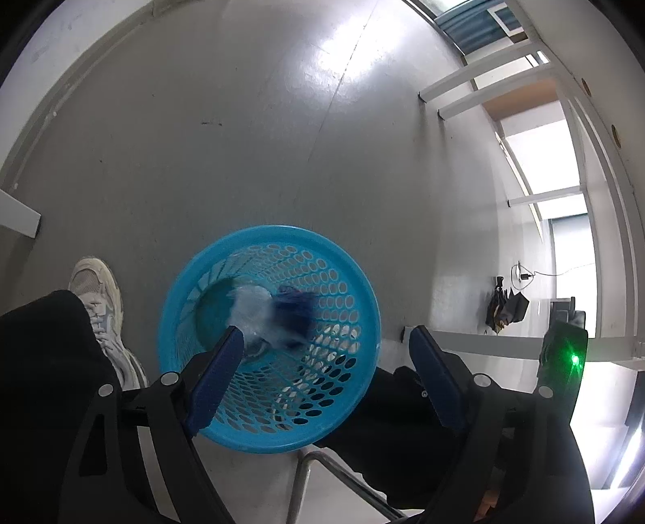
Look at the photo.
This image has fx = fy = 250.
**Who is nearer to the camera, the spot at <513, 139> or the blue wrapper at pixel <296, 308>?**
the blue wrapper at pixel <296, 308>

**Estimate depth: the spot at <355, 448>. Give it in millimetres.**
293 mm

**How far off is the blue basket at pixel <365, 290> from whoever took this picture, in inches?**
12.6 in

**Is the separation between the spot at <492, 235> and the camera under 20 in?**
no

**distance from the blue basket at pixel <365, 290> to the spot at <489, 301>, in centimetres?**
113.9 cm

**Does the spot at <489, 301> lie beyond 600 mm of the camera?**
yes

